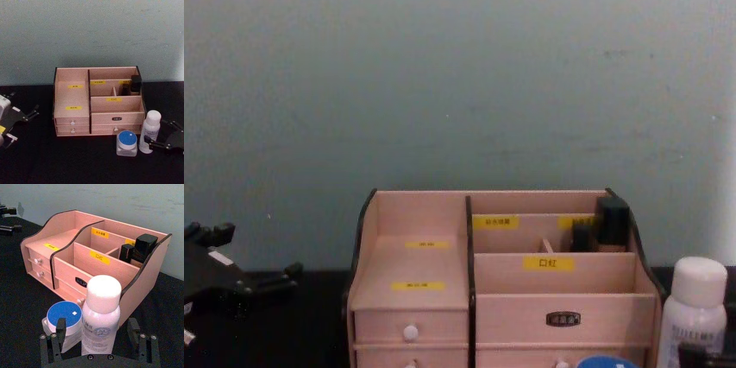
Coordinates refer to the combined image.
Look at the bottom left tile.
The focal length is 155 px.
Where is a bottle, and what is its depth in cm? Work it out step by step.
Position in the image: (100, 315)
Edges: (83, 314), (120, 316)
Size in the image = √((120 − 83)² + (316 − 314)²) = 37 px
True size ≈ 4.1 cm
Depth = focal length × true size ÷ size in the image = 155 × 4.1 ÷ 37 = 17.2 cm
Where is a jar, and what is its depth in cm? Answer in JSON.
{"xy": [64, 309], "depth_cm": 24.5}
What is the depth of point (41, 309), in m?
0.315
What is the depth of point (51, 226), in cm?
40.9
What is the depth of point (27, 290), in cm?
36.0
